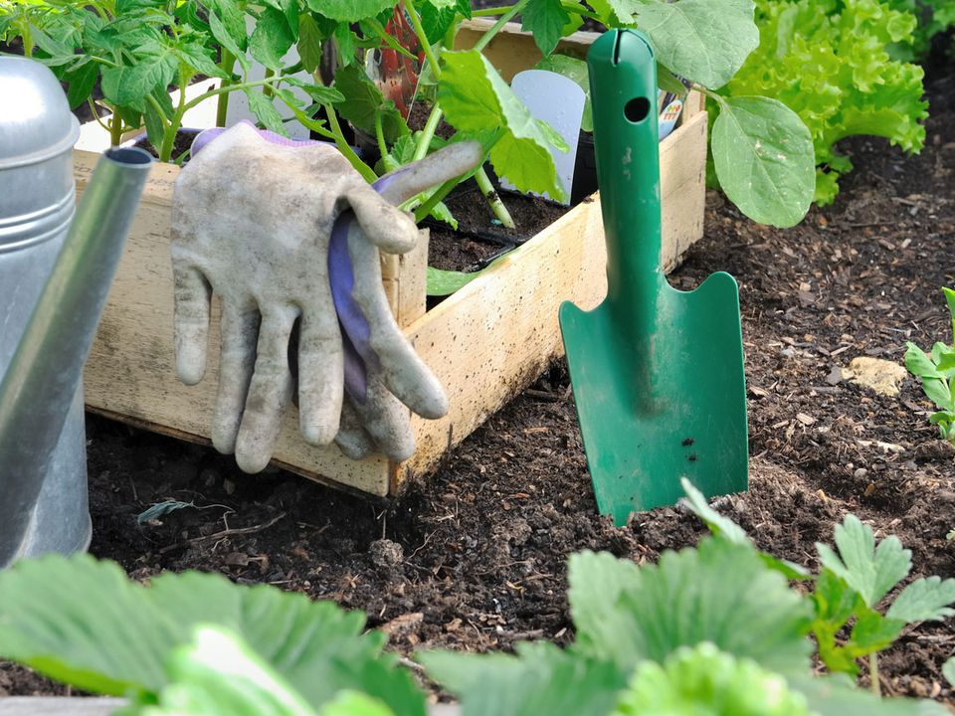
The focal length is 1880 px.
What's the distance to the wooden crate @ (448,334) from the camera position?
109.8 centimeters
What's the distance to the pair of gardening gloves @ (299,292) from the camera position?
99.0 centimeters
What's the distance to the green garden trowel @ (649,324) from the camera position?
110.4 centimeters
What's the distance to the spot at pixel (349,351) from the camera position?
102.6 centimeters
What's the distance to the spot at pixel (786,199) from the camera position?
119.4 centimeters
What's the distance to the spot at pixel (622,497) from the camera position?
110.2 centimeters
